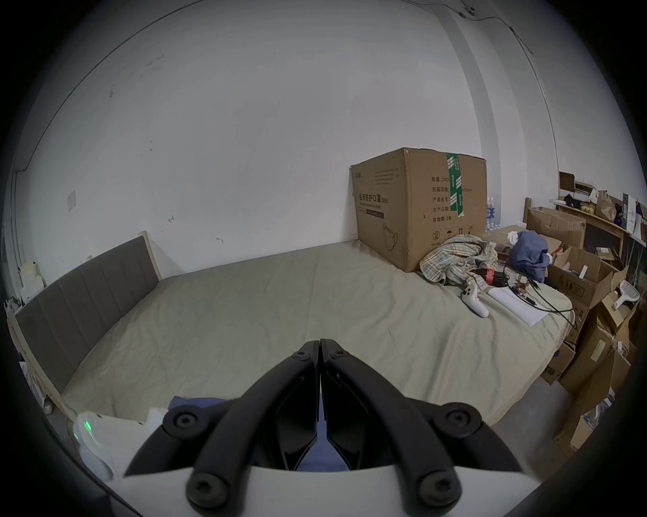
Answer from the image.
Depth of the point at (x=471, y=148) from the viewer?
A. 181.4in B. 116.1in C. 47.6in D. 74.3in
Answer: C
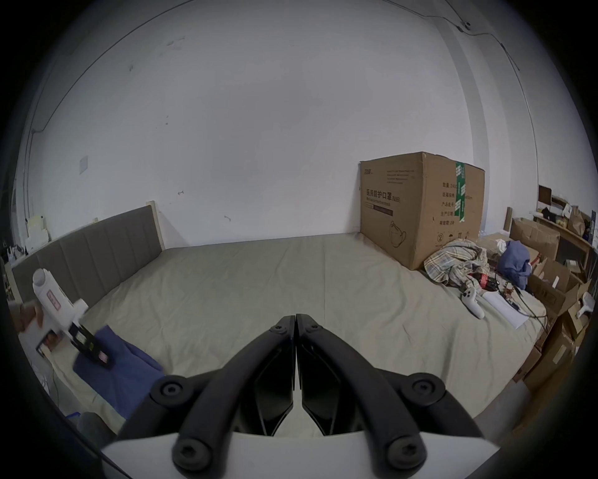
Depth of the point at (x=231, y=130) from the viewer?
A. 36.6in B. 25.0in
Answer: A
